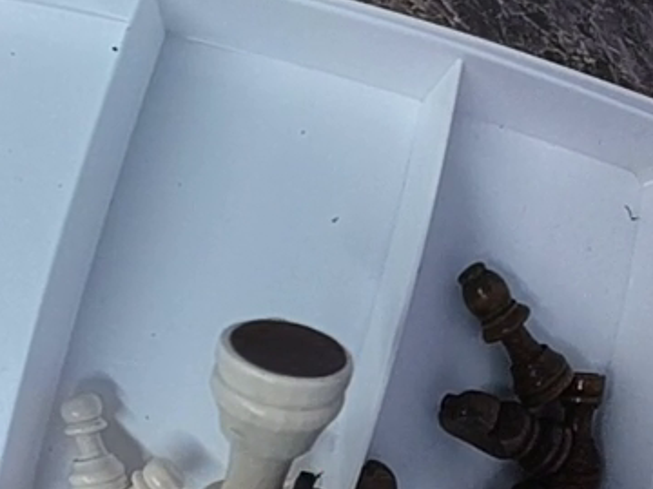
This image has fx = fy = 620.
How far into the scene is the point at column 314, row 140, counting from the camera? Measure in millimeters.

172 millimeters, roughly.

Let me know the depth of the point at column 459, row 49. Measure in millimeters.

Looks like 142 millimeters.

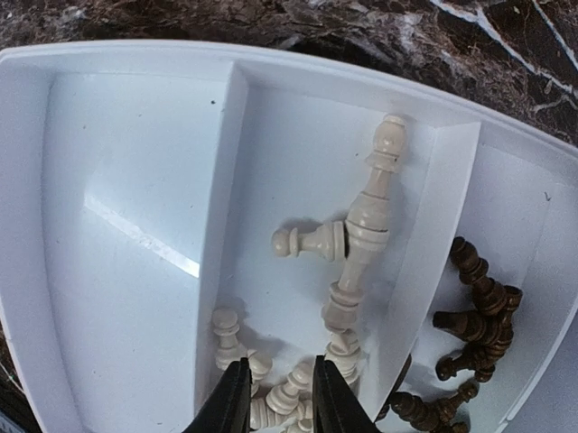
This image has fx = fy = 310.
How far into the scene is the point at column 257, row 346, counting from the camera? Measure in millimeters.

138 millimeters, roughly.

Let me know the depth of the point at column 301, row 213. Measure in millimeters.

Looks like 122 millimeters.

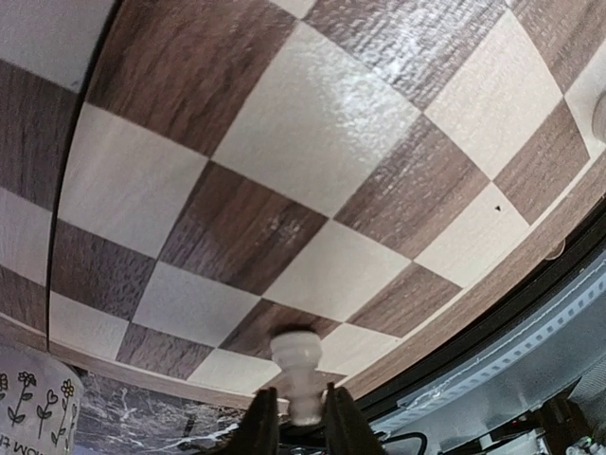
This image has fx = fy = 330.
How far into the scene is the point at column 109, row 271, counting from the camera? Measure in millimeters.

75 millimeters, roughly.

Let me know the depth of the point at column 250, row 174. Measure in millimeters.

Looks like 63 millimeters.

